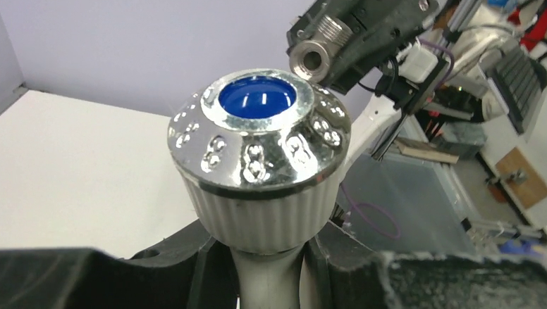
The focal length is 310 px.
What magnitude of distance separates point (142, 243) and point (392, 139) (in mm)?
717

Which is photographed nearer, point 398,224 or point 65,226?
point 65,226

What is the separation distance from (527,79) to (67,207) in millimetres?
1057

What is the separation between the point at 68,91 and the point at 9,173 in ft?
1.047

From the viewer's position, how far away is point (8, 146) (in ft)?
2.177

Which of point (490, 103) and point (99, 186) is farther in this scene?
point (490, 103)

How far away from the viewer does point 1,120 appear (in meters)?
0.711

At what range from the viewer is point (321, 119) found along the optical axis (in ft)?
0.214

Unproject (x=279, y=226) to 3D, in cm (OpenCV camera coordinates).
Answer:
(0.1, 1.6, 6.5)

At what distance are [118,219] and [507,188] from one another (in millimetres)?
2802

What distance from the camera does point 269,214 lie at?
2.41 inches

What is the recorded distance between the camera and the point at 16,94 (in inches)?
30.97

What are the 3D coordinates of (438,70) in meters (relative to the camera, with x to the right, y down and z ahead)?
(0.283, -0.144, 0.518)

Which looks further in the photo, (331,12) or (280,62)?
(280,62)

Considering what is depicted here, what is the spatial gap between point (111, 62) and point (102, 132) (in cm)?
19.0

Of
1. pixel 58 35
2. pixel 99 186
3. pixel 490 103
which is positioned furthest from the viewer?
pixel 490 103

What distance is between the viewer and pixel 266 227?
0.065 meters

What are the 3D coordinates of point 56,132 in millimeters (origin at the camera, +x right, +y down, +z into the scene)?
(-509, -51, 726)

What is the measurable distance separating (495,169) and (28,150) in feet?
9.900

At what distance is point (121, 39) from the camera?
0.766 meters

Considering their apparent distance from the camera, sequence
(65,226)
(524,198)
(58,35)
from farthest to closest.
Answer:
(524,198) > (58,35) > (65,226)

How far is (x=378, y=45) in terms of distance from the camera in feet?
0.781

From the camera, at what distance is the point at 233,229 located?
2.64 inches
